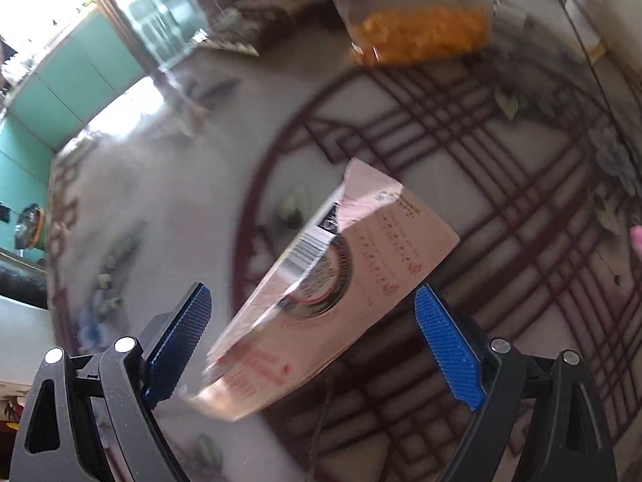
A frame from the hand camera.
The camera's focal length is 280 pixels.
What's the actual width across the pale pink carton at (x=373, y=241)? Use centimeters. Just the number.
5.7
What is the depth value of the pale pink carton at (x=373, y=241)? Use centimeters. Just the number.
14.2
